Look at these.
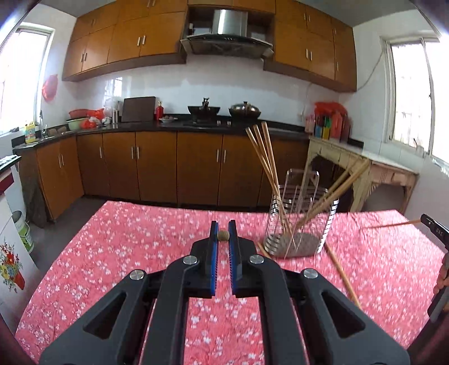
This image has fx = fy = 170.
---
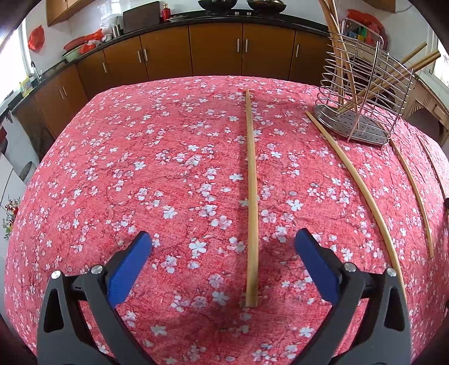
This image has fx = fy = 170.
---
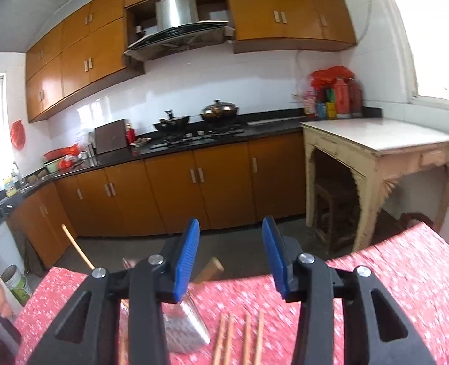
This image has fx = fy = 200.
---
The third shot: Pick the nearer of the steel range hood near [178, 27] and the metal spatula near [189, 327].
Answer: The metal spatula.
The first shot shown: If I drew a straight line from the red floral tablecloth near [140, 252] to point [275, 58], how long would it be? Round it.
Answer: Roughly 172 cm.
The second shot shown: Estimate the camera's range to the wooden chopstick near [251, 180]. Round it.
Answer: Roughly 13 cm.
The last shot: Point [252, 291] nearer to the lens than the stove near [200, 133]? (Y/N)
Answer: Y.
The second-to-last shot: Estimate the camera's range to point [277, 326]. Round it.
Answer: Roughly 7 cm.
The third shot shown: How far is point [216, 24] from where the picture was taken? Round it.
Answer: Roughly 105 cm.
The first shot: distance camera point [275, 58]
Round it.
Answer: Roughly 125 cm.
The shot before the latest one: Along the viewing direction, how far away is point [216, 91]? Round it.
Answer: Roughly 23 cm.
